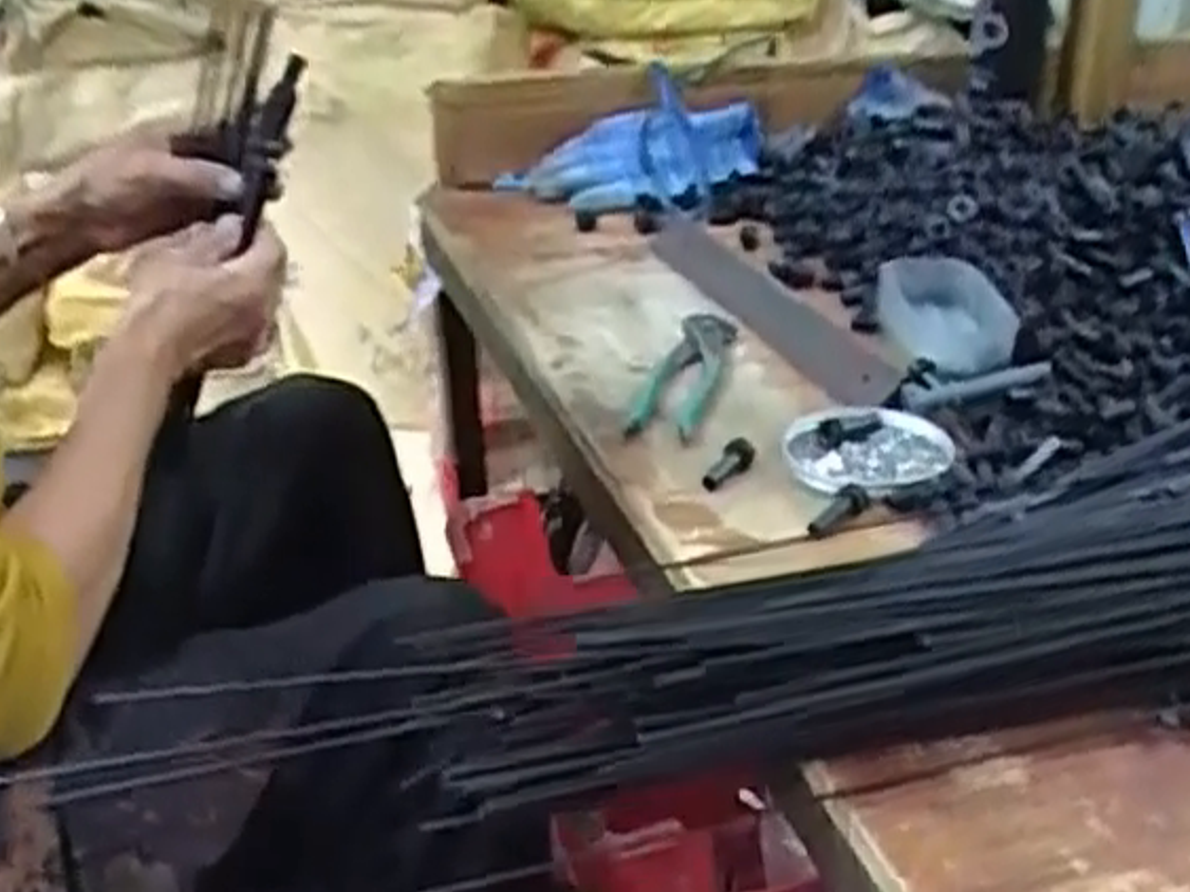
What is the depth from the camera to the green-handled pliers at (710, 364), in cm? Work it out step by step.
Opposite edges: (701, 313), (631, 438)
Actual size parallel to the image plane ~ 8.7 cm
Apparent size = sqrt((701 - 631)**2 + (438 - 313)**2) = 143 px
Focal length ~ 1390 px
Distance from the camera = focal length * actual size / apparent size = 1390 * 8.7 / 143 = 84.6 cm
